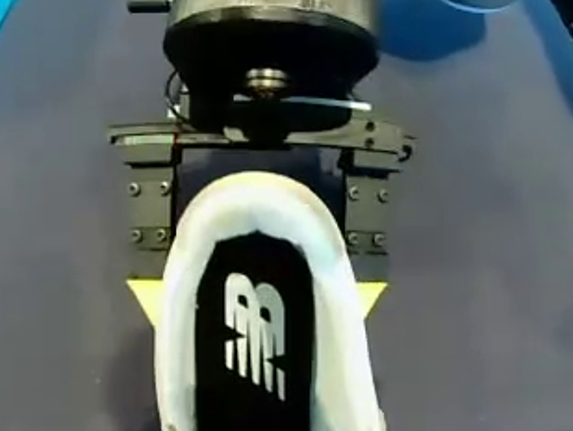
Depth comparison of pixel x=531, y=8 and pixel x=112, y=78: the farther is pixel x=531, y=8.
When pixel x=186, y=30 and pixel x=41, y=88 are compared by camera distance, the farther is pixel x=41, y=88.
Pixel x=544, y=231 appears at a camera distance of 26 cm.
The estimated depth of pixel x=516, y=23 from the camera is 34 cm.
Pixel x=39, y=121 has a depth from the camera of 26 cm.
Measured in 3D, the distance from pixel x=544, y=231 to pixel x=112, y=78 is 36 cm.
